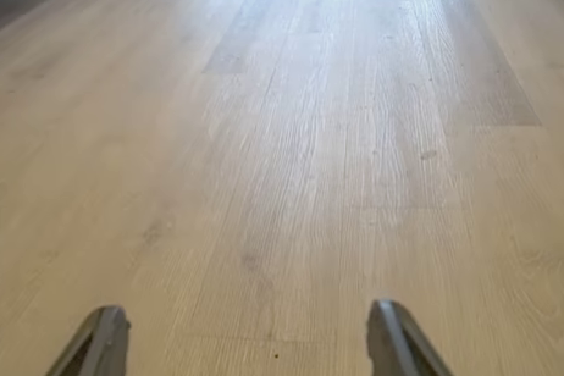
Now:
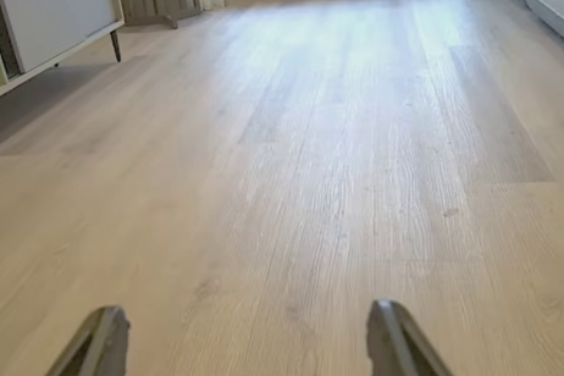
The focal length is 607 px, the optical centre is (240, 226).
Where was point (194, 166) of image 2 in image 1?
[153, 96]
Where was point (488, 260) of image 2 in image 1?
[466, 208]
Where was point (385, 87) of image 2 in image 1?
[363, 18]
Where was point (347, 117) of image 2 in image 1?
[321, 49]
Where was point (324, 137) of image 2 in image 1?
[295, 69]
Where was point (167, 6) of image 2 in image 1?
out of view
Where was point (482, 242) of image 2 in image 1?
[460, 187]
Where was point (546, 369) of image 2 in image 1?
[523, 330]
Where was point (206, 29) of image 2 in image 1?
out of view
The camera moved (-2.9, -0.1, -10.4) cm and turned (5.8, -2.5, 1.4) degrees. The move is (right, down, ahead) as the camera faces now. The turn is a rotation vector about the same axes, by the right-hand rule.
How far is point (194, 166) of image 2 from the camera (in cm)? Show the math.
Match in image 1: (153, 96)
Lens distortion: small
Without the rotation = (153, 96) rotated by (-5.8, 2.5, -1.4) degrees = (179, 161)
Parallax in x = 179 - 194 = -15 px
Pixels from centre = 179 - 240 = -61 px
Depth = (focal length * move right - pixels from centre * move ahead) / parallax = (607 * (-2.9) - (-61) * (-10.4)) / (-15) = (-1760.3 - 634.4) / (-15) = -2394.7 / (-15) = 159.6 cm
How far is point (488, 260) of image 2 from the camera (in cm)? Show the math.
Match in image 1: (466, 208)
Lens distortion: small
Without the rotation = (466, 208) rotated by (-5.8, 2.5, -1.4) degrees = (497, 264)
Parallax in x = 497 - 488 = 9 px, too small to triangulate
Depth by eye ~ 102.8 cm
